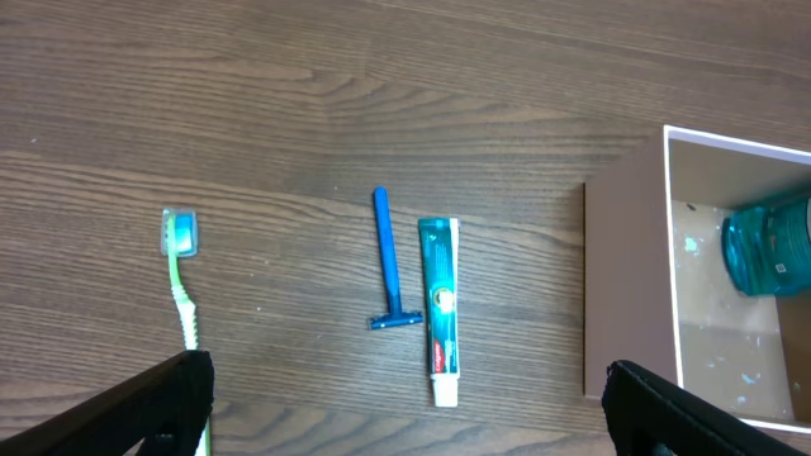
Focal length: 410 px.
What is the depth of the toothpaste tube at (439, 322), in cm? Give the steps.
True size ~ 14.2 cm
Endpoints: (438, 218), (440, 405)
Size in pixels = sqrt((440 - 438)**2 + (405 - 218)**2) = 187 px
Depth = focal length * true size / size in pixels = 410 * 14.2 / 187 = 31.1 cm
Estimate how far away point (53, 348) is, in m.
0.283
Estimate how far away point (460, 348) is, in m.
0.320
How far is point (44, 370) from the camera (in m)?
0.279
